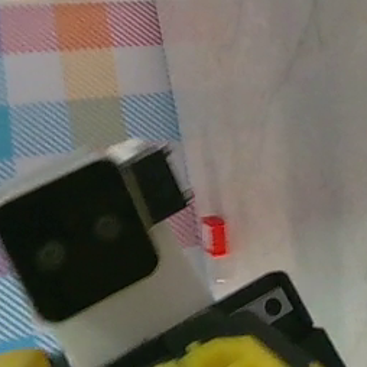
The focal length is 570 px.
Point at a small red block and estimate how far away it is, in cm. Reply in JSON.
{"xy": [213, 236], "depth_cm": 72.1}
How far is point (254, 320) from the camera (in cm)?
15.9
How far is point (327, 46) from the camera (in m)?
0.436
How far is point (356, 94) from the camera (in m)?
0.406
